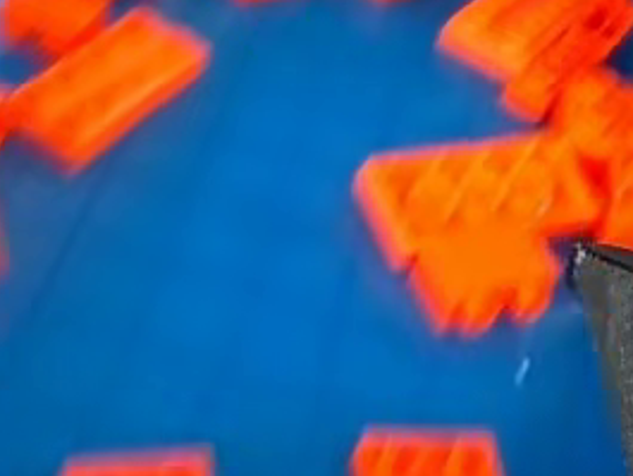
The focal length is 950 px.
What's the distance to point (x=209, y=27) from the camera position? about 304 millimeters
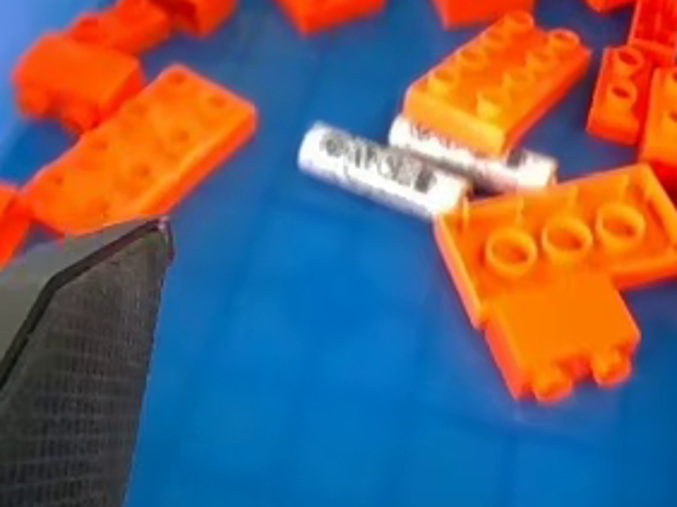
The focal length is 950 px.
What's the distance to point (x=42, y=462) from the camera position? about 71 millimeters
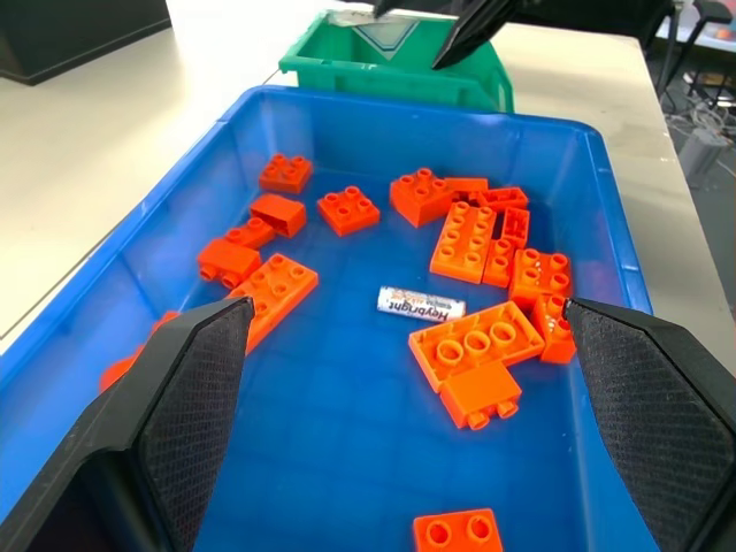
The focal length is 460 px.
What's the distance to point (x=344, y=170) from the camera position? about 326 millimeters
